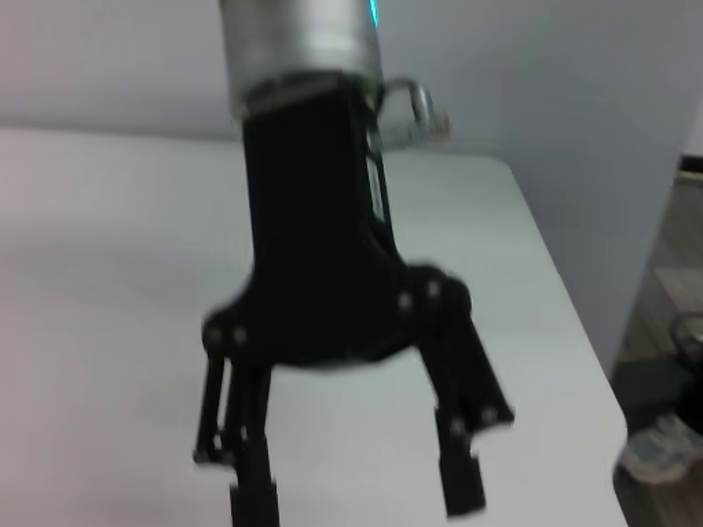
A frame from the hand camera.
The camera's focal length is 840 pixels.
Range to the spot at column 48, row 278?
A. 42.7 inches
B. 22.6 inches
C. 11.9 inches
Answer: B. 22.6 inches
How far apart are the plain grey wall @ column 563, row 44 and the spot at column 578, row 471 in real space, point to point?
A. 6.5 inches
B. 17.6 inches
C. 10.7 inches
D. 29.1 inches
Answer: B. 17.6 inches
Checking: how far is the plain grey wall @ column 563, row 44 from my camera right now?
A. 14.8 inches
B. 3.5 inches
C. 7.2 inches
D. 30.3 inches
Answer: D. 30.3 inches
Guess how far the spot at column 32, row 171 is from the lens.
A. 47.4 inches
B. 27.9 inches
C. 16.4 inches
D. 80.6 inches
Answer: B. 27.9 inches
From where this photo was taken, how far away is the spot at column 661, row 438?
A. 88.8 inches
B. 59.1 inches
Answer: B. 59.1 inches
What's the depth to the spot at column 421, row 48?
A. 14.2 inches
B. 30.3 inches
Answer: B. 30.3 inches
